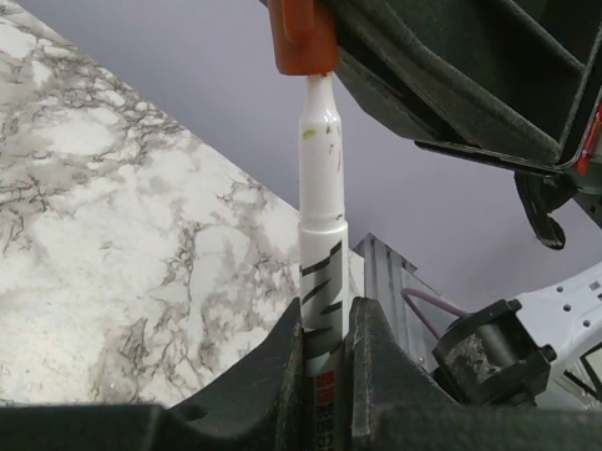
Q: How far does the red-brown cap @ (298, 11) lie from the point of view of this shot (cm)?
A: About 8.7 centimetres
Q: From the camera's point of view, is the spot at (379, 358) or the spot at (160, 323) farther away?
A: The spot at (160, 323)
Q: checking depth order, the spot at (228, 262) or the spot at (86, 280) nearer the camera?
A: The spot at (86, 280)
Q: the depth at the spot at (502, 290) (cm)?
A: About 76.2 centimetres
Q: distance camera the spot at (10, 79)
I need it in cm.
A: About 48.6 centimetres
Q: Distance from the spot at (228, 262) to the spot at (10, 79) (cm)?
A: About 23.8 centimetres
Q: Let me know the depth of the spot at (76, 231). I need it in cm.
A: About 40.8 centimetres
